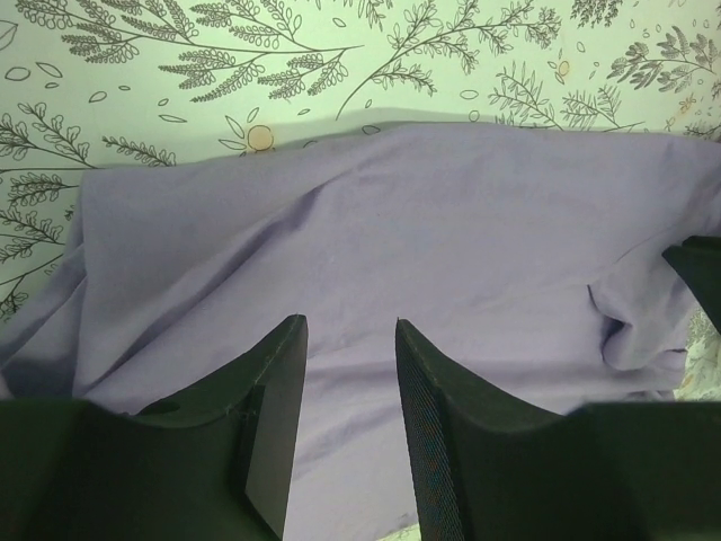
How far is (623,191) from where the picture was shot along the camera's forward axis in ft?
0.979

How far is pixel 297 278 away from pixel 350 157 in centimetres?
6.1

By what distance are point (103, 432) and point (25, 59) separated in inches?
5.79

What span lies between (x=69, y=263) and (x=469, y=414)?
15.6cm

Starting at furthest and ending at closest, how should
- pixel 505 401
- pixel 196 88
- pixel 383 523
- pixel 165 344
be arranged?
pixel 383 523
pixel 165 344
pixel 196 88
pixel 505 401

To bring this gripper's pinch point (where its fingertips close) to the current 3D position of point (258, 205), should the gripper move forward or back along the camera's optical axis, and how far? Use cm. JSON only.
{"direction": "forward", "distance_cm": 3.1}

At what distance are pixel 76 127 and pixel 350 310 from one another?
14.3cm

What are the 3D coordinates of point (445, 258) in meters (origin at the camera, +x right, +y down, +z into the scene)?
(0.053, -0.009, 0.250)

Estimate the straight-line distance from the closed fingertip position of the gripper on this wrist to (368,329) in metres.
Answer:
0.095

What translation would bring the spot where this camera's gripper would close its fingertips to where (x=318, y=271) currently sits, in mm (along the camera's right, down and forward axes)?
(-15, -20, 64)

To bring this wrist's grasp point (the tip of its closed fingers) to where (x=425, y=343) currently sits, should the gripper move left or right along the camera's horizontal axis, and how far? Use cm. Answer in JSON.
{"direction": "right", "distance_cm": 2.1}

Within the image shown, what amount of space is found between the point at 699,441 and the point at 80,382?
7.95 inches

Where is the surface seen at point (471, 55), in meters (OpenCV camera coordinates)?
(0.056, -0.102, 0.204)

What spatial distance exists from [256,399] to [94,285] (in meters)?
0.117

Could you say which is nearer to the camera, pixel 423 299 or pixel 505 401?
pixel 505 401

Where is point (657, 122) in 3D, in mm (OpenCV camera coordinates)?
(204, -102, 291)

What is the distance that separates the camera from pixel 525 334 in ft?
1.031

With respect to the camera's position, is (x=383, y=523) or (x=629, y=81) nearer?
(x=629, y=81)

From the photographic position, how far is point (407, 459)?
0.318 m

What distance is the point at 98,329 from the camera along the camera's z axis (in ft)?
0.562

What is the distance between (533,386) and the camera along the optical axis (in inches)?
13.31

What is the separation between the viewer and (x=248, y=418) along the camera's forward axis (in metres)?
0.074

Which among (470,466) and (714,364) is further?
(714,364)

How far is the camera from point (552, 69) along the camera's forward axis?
230 mm

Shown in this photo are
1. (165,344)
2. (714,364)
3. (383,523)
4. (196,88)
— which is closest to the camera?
(196,88)

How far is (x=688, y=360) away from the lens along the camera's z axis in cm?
50.7

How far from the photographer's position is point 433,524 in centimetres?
8.1
